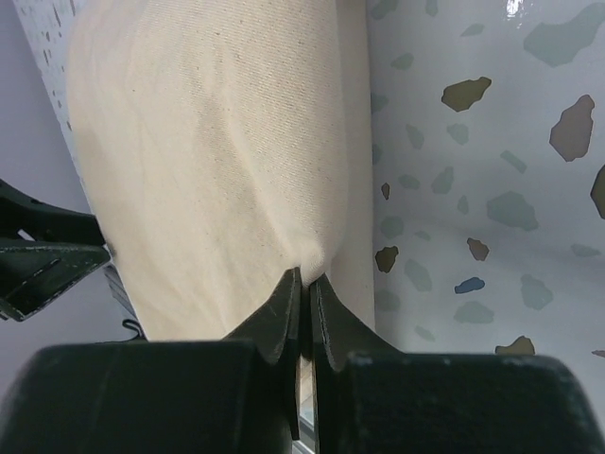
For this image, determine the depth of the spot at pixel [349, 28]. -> 0.144m
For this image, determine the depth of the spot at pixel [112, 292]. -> 0.827m
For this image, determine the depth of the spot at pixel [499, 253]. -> 0.155m
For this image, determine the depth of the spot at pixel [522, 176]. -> 0.138m
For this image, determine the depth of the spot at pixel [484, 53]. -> 0.133m
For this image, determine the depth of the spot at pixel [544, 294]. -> 0.148m
